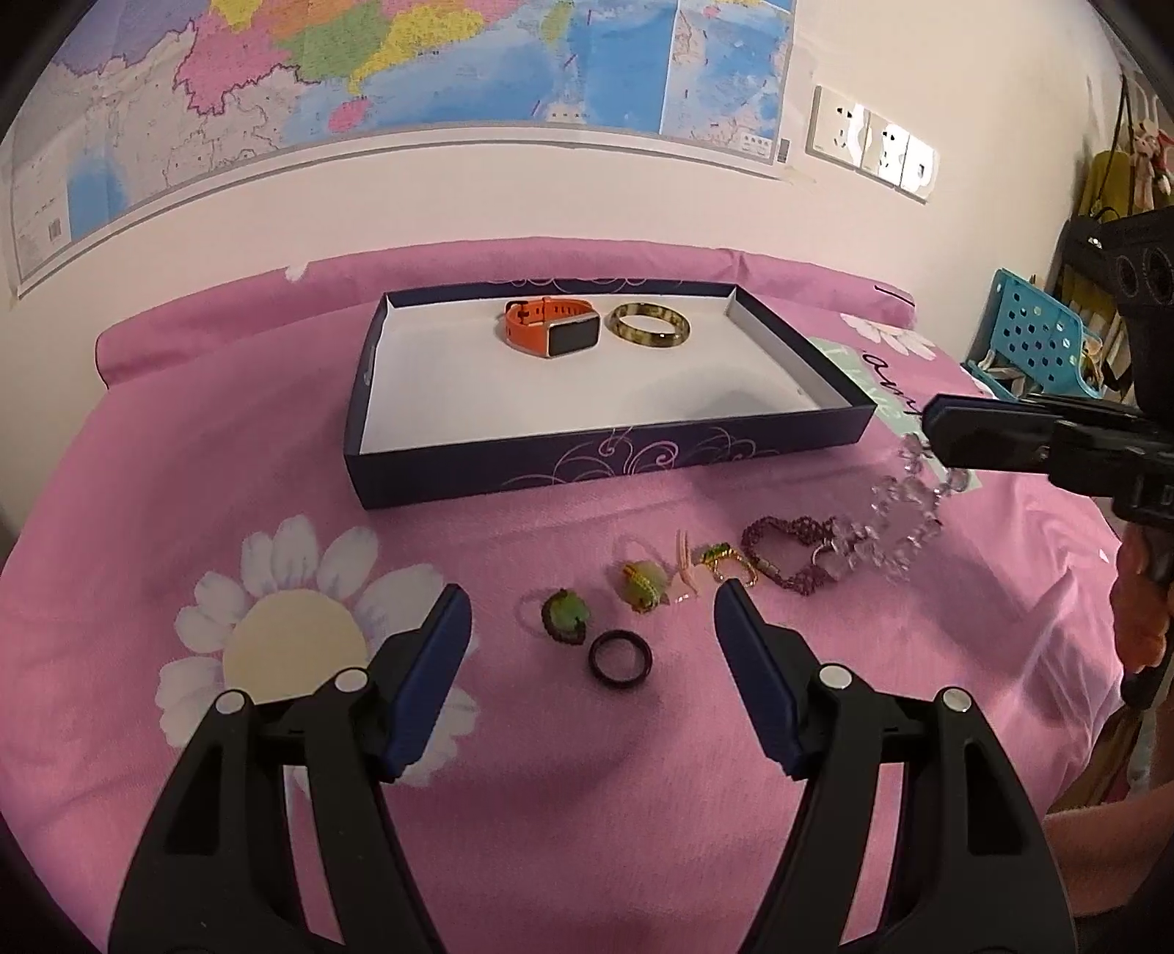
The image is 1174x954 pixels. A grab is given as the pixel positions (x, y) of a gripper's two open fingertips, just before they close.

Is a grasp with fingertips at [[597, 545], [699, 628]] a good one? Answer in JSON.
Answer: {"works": true}

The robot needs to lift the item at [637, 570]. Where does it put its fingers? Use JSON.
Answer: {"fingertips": [[624, 539], [663, 641]]}

